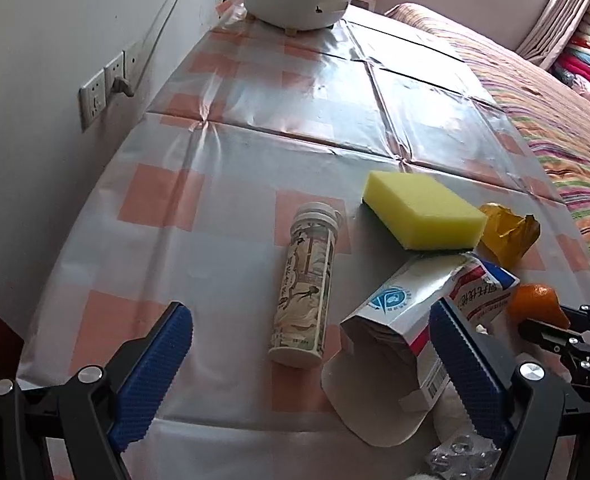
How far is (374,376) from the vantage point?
0.17 metres

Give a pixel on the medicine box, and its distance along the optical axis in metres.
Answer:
(415, 312), 0.165 metres

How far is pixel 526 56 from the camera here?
2067mm

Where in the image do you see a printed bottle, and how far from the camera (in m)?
(305, 284), 0.188 m

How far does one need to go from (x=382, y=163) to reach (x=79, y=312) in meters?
0.29

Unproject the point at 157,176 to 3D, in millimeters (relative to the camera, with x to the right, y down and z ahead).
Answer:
(-105, -47, 244)

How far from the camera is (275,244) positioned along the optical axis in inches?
9.24

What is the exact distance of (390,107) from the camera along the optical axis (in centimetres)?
40.9

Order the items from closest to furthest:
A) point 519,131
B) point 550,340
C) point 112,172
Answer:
point 550,340 → point 112,172 → point 519,131

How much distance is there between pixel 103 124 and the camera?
58.4 cm

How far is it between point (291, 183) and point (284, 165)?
2.1 centimetres

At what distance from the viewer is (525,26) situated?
196.5 centimetres

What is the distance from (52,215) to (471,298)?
58.9 cm

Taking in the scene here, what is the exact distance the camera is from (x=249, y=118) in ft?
1.04

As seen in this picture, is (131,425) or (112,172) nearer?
(131,425)

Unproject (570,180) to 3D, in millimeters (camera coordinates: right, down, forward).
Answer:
(477, -93, 449)

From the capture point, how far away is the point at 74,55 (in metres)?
0.40

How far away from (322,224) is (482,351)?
14.6 centimetres

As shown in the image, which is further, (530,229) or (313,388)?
(530,229)
